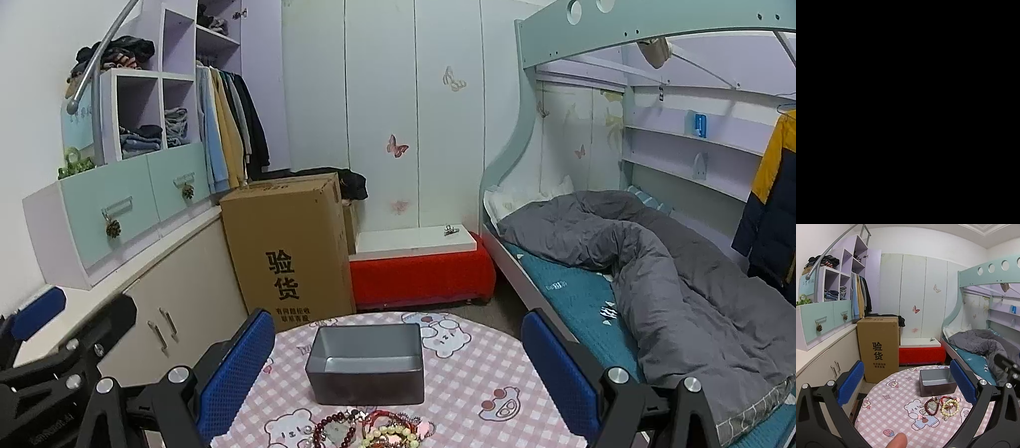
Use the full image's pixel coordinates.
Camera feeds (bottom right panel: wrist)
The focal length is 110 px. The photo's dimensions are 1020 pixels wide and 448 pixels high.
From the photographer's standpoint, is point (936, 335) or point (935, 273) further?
point (936, 335)

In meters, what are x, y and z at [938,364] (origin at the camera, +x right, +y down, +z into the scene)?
(0.513, 0.482, 1.733)

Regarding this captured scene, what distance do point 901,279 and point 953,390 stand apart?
1656mm

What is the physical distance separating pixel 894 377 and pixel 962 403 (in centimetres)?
32.0

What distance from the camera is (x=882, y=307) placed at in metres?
1.671

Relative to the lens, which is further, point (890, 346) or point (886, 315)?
point (886, 315)

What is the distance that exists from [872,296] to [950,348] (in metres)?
1.434

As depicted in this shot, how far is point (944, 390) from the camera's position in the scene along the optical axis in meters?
0.351

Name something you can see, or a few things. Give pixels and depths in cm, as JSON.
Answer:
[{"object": "bench", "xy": [889, 417], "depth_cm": 26.6}]

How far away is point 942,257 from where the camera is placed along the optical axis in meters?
1.455

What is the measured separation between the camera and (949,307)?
174.5 cm

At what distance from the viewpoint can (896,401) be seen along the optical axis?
0.337 m

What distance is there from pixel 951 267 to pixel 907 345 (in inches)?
61.76

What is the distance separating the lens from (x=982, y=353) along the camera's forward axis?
3.724 feet

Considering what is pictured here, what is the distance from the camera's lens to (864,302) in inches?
48.73

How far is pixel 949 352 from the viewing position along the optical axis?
5.133 ft

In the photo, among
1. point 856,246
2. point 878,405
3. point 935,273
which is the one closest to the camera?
point 878,405

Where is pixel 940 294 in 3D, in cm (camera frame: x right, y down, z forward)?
(56.8, -70.4, 166.6)
